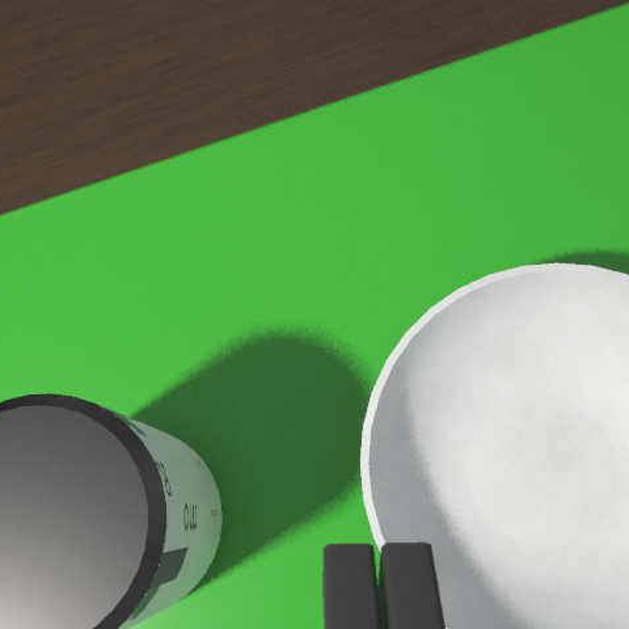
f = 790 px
end effector lateral offset to the bowl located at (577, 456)	10.0 cm to the right
forward reach from the fingertips to the can	6.9 cm
the can left-right relation to gripper	left
